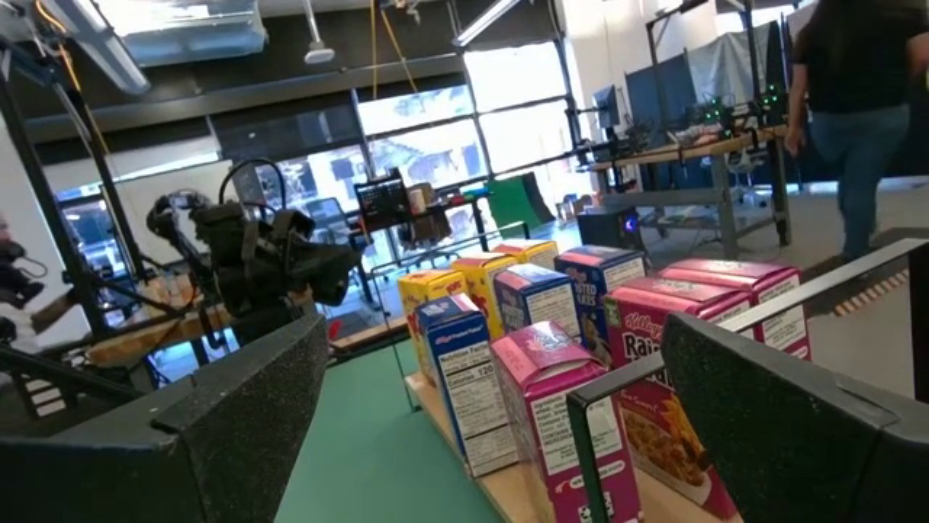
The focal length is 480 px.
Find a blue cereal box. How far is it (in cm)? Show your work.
Pixel: (453, 324)
Opposite edges: (443, 298), (499, 468)
Span in the image = sqrt((499 - 443)^2 + (468 - 298)^2) = 179 px
Real span ≈ 13.4 cm
Distance = focal length * real span / span in the image = 480 * 13.4 / 179 = 35.9 cm
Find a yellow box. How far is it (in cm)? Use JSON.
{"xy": [479, 266], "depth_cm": 48.8}
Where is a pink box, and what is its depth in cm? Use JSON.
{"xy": [543, 363], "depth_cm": 22.2}
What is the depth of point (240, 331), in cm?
67.1
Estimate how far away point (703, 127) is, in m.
3.098
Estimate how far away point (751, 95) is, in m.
3.197
